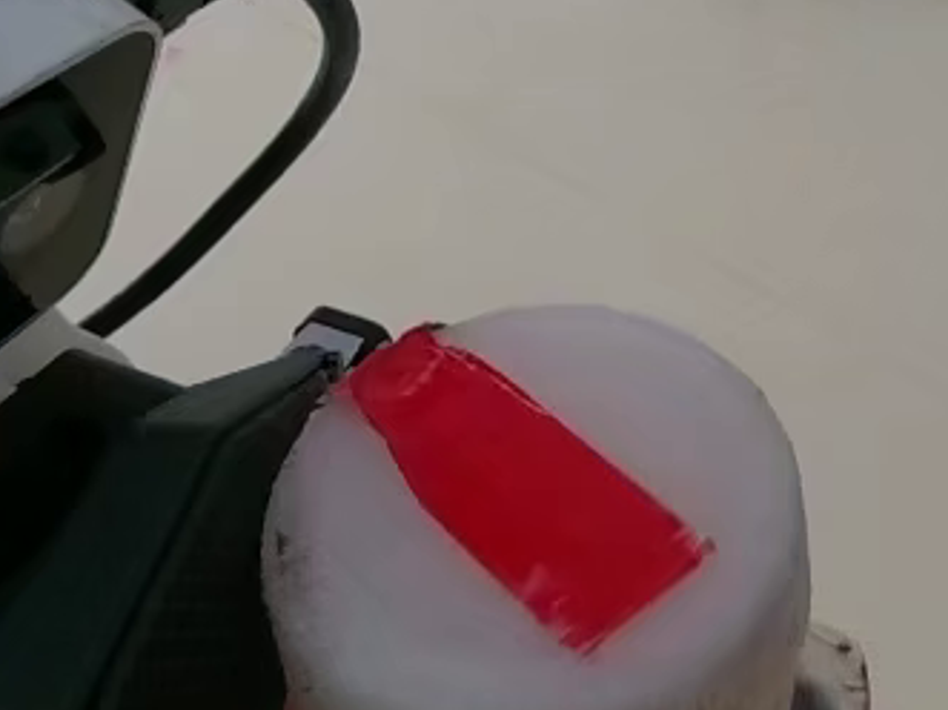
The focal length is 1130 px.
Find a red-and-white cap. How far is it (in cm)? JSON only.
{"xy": [531, 599], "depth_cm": 7.9}
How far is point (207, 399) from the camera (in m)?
0.082
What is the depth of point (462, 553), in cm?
8.2
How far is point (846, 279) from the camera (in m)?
0.365
